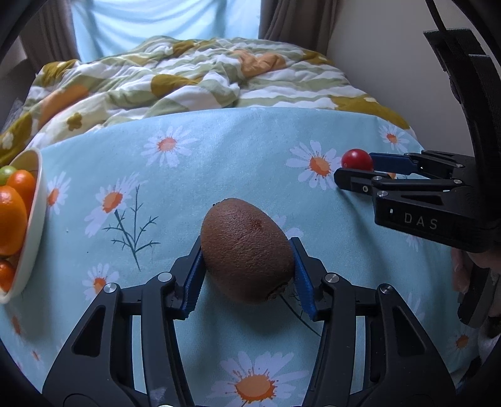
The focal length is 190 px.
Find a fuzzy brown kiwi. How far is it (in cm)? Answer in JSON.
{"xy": [247, 253], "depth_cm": 9.0}
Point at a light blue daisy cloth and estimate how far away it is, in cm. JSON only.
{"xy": [133, 191], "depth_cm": 14.4}
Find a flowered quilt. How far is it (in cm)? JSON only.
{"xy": [167, 75], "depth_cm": 48.8}
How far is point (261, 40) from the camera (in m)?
0.855
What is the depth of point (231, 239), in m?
0.094
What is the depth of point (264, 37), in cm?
96.7
